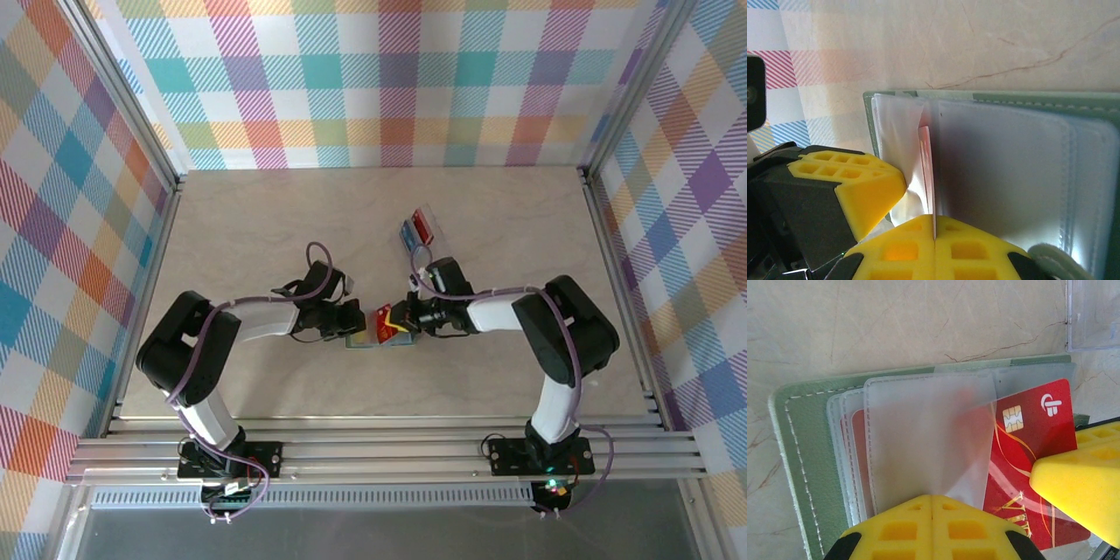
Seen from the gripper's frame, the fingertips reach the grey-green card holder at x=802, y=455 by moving 39 mm left, 33 mm up and 11 mm back.
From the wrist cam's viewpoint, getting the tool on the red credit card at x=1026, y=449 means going up.
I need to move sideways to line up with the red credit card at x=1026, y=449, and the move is 44 mm right.
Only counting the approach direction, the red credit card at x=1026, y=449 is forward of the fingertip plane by 20 mm.
